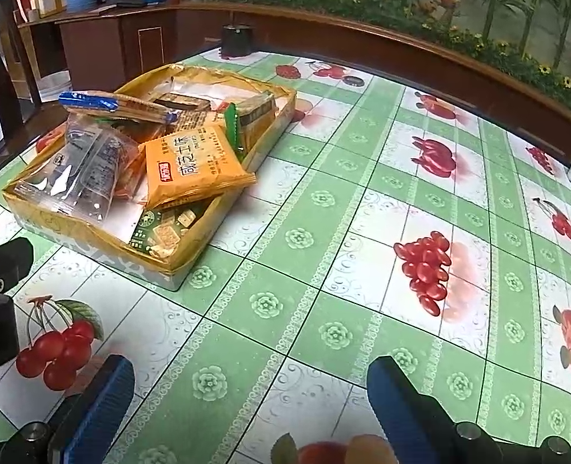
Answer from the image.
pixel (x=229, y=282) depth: 24.5 cm
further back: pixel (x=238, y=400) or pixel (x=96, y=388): pixel (x=238, y=400)
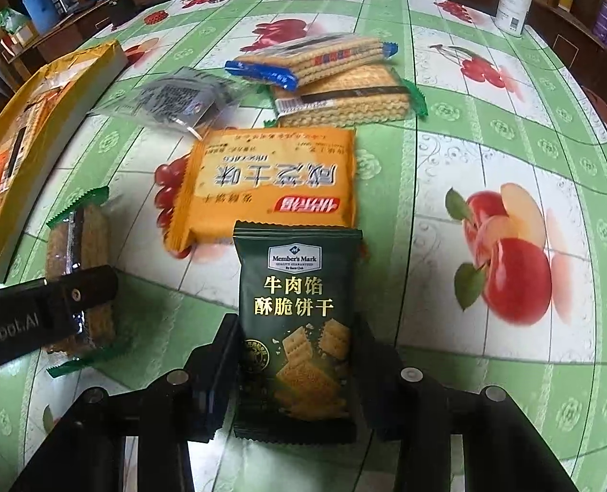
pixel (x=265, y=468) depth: 10.2 cm
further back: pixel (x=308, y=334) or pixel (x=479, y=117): pixel (x=479, y=117)
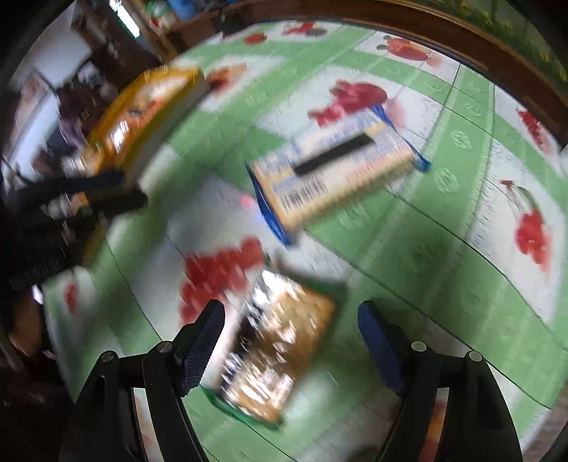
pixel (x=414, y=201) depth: 13.0 cm
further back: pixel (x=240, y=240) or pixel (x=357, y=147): pixel (x=240, y=240)
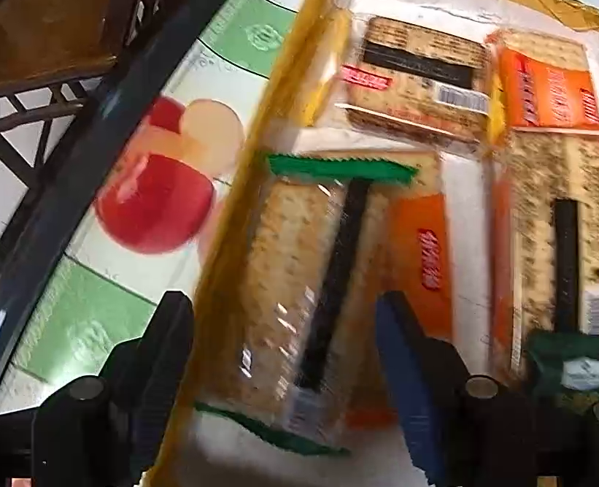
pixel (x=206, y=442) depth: 16.9 cm
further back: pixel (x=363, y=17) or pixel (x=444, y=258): pixel (x=363, y=17)
